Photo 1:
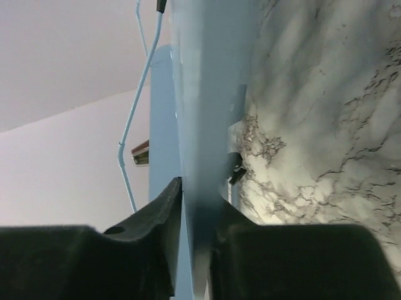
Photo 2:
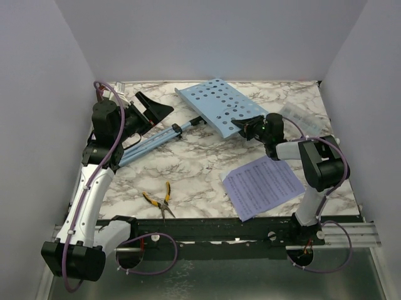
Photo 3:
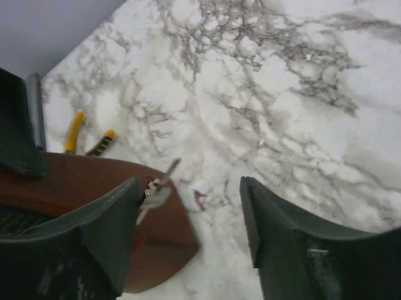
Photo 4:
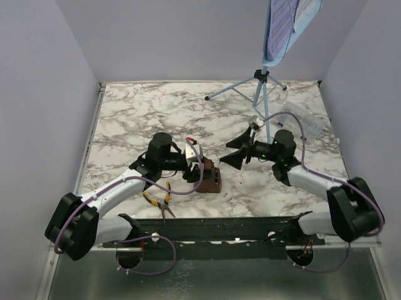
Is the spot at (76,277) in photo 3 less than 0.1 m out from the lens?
Yes.

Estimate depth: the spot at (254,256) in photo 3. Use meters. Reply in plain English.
It's roughly 0.121 m from the lens.

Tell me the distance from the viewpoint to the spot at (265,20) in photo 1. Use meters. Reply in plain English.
Maybe 0.197 m.

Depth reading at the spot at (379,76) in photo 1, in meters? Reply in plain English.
About 0.118 m.

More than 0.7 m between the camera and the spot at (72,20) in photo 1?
No.

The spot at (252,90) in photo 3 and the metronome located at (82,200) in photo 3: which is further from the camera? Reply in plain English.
That's the spot at (252,90) in photo 3.

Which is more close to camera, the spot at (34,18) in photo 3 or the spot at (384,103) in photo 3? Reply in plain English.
The spot at (384,103) in photo 3 is closer.

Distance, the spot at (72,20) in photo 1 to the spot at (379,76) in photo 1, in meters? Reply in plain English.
About 0.522 m.

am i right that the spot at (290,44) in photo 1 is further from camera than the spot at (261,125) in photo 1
No.

